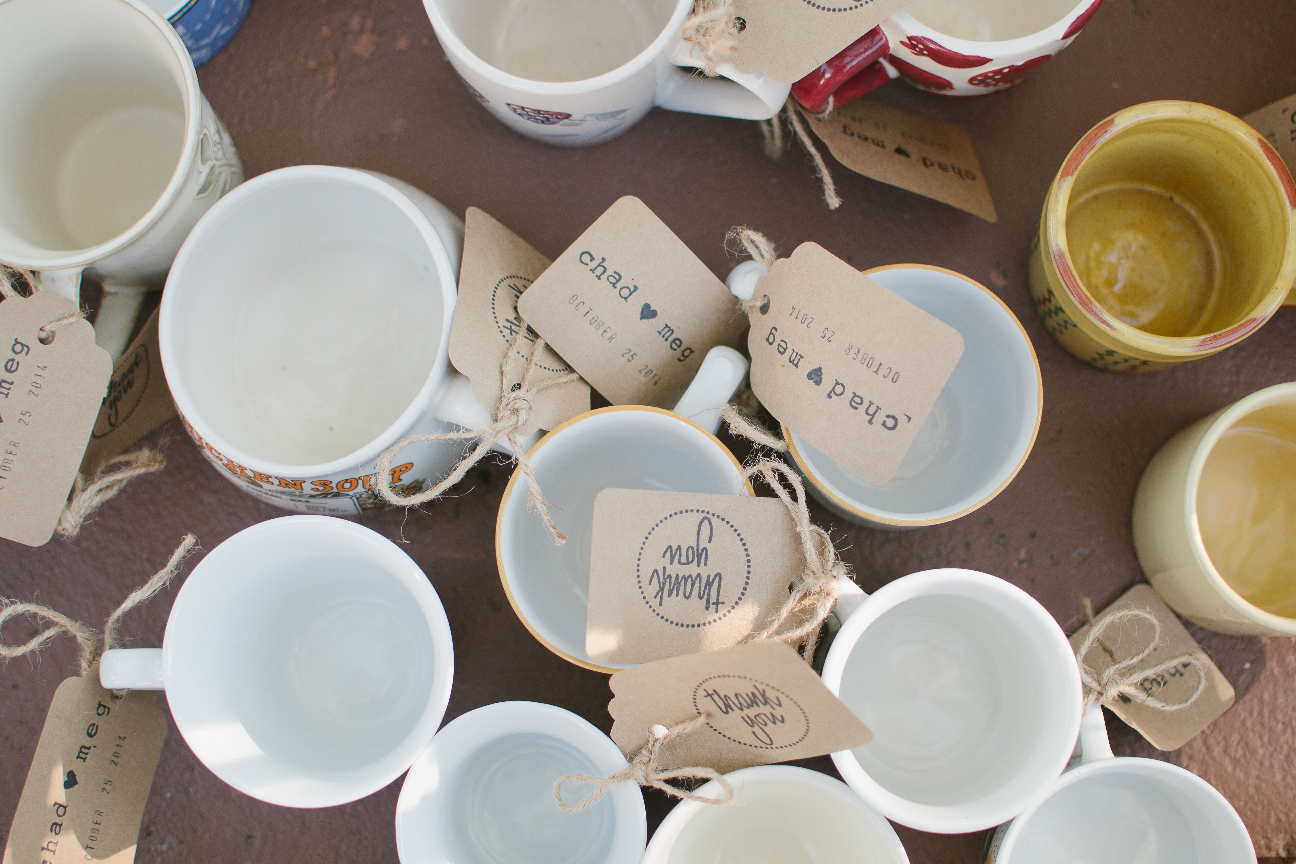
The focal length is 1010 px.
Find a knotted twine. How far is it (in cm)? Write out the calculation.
Pixel: (489, 438)
Opposite edges: (401, 505), (577, 373)
Size in the image = √((577 - 401)² + (505 - 373)²) = 220 px
Real size ≈ 7.1 cm
Depth = focal length × real size / size in the image = 1010 × 7.1 / 220 = 32.6 cm
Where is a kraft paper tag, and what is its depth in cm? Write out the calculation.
Pixel: (735, 709)
Opposite edges: (613, 701), (867, 727)
Size in the image = √((867 - 613)² + (727 - 701)²) = 255 px
Real size ≈ 7.4 cm
Depth = focal length × real size / size in the image = 1010 × 7.4 / 255 = 29.3 cm
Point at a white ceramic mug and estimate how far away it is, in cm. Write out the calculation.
Pixel: (319, 337)
Opposite edges: (311, 166), (329, 513)
Size in the image = √((329 - 311)² + (513 - 166)²) = 347 px
Real size ≈ 12.7 cm
Depth = focal length × real size / size in the image = 1010 × 12.7 / 347 = 37.0 cm
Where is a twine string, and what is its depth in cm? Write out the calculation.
Pixel: (651, 772)
Opposite edges: (553, 789), (723, 775)
Size in the image = √((723 - 553)² + (789 - 775)²) = 171 px
Real size ≈ 5.1 cm
Depth = focal length × real size / size in the image = 1010 × 5.1 / 171 = 30.1 cm
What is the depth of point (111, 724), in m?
0.340
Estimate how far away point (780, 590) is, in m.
0.308
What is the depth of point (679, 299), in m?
0.339
